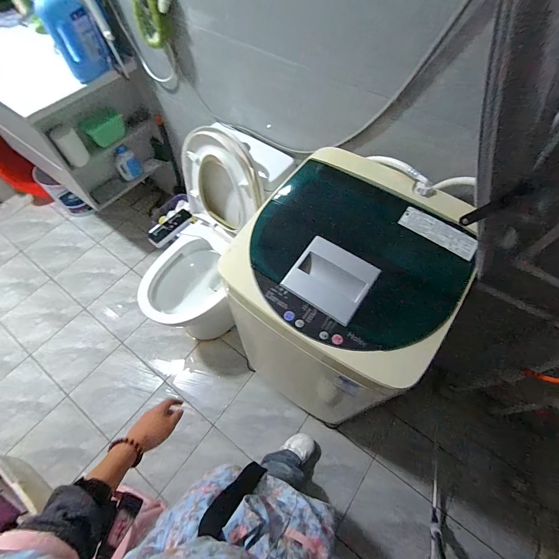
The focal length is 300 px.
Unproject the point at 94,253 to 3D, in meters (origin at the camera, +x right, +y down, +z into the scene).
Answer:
(-1.035, -0.147, 1.696)

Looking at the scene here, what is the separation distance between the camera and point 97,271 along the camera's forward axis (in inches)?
63.81

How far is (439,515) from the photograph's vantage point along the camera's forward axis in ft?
3.428

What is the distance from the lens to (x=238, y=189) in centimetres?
93.9

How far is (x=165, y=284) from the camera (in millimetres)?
1224

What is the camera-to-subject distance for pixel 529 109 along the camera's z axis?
39.8cm

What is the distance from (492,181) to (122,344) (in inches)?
59.11

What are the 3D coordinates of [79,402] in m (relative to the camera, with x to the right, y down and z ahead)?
(-0.860, 0.528, 1.303)

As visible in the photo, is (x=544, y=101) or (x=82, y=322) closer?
(x=544, y=101)

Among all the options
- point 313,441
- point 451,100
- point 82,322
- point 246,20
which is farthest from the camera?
point 82,322

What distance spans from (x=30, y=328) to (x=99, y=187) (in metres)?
0.766

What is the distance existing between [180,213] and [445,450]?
1376mm

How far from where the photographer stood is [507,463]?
1.116 meters

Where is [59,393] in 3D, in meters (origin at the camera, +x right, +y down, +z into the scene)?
(-0.954, 0.496, 1.313)

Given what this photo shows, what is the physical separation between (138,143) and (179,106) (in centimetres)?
29.3

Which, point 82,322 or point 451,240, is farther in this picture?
point 82,322

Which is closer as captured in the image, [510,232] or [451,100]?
[451,100]

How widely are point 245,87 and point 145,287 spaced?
0.786 m

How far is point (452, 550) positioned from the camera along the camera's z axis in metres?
1.055

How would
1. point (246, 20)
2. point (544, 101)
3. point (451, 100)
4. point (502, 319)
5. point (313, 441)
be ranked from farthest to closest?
point (313, 441)
point (502, 319)
point (246, 20)
point (451, 100)
point (544, 101)

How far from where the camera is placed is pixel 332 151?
766 millimetres

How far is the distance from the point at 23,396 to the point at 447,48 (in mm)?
1848

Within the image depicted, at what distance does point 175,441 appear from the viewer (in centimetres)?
121.0
